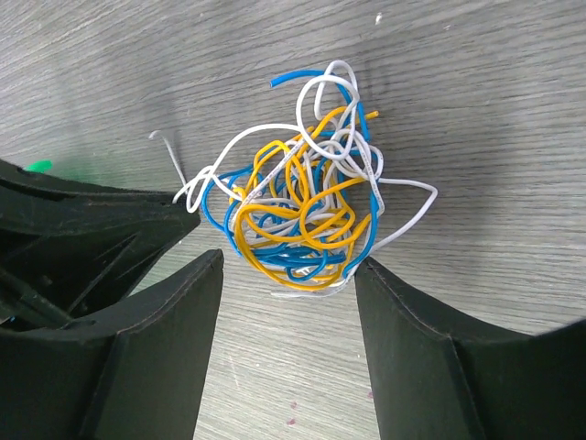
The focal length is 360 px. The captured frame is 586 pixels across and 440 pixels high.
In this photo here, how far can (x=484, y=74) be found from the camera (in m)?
0.12

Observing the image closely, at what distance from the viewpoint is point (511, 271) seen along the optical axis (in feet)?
0.45

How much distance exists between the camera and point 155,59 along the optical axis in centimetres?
20.2

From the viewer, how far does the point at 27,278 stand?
0.14 m

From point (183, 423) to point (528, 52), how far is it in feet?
0.51

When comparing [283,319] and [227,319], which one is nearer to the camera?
[283,319]

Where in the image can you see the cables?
(302, 215)

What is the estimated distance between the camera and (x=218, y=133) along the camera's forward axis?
0.634 feet

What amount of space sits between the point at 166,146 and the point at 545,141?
0.19m

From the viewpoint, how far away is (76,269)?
156 mm

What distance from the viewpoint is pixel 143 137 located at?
0.743ft

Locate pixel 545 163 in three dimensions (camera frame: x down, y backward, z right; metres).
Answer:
(-0.019, -0.122, 0.086)

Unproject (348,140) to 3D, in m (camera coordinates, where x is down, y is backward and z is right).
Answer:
(-0.029, -0.130, 0.020)

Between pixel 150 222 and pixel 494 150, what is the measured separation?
0.494 ft

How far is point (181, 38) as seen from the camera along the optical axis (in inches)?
7.41

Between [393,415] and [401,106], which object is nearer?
[393,415]

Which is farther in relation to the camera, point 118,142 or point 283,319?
point 118,142

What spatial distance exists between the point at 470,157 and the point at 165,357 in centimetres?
12.2
